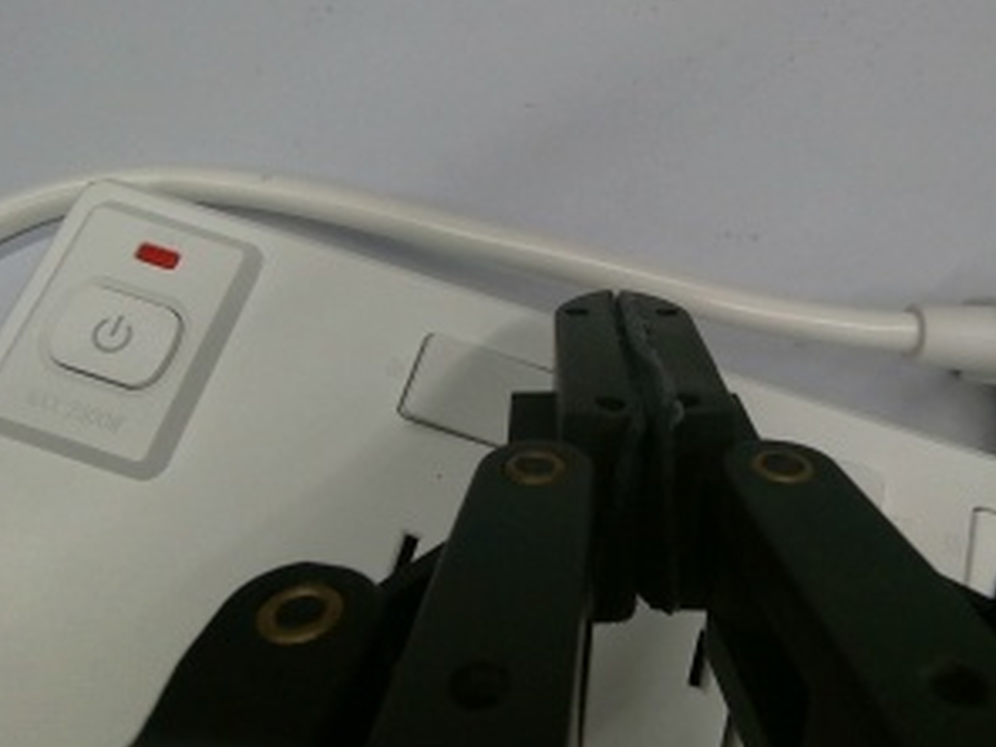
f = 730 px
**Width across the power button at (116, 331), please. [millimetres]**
18

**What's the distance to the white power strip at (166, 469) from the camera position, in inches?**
4.1

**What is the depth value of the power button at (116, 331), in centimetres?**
10.9

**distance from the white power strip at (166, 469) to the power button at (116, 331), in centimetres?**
2.2

